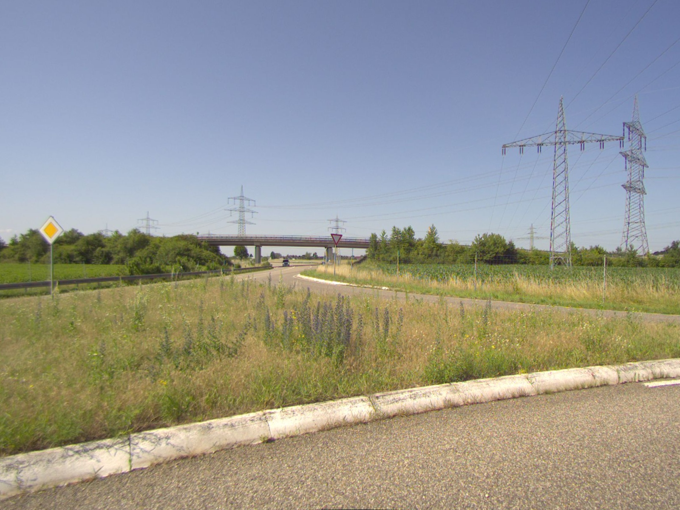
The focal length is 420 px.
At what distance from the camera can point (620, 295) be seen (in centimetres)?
1508

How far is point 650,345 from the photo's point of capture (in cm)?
603

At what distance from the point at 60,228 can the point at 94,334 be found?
7.69m

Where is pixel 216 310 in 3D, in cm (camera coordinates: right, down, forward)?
(-268, 115, 922)

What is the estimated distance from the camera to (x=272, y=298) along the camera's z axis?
11.0 metres

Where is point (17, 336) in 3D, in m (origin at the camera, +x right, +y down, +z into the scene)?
(-5.14, 1.25, 6.94)

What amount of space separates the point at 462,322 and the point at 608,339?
2568 millimetres

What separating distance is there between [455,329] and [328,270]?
2413cm

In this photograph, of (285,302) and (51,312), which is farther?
(285,302)

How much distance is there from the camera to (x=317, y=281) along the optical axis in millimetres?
25529

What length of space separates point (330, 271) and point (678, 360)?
2522cm

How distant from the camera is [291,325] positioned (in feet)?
21.5

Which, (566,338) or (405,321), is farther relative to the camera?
(405,321)

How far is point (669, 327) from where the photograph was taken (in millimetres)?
7114

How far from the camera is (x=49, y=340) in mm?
6617

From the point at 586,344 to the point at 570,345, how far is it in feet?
0.77

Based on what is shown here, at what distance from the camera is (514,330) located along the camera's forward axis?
6.94m

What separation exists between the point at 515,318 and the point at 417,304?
350 cm

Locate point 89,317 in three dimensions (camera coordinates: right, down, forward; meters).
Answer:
(-4.91, 1.19, 8.47)

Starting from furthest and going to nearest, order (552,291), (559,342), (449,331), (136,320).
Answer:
(552,291) > (136,320) > (449,331) > (559,342)

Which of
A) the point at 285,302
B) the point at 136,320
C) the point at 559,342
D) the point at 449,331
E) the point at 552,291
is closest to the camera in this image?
the point at 559,342

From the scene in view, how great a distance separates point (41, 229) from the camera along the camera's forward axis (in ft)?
40.8

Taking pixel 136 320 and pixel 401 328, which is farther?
pixel 136 320
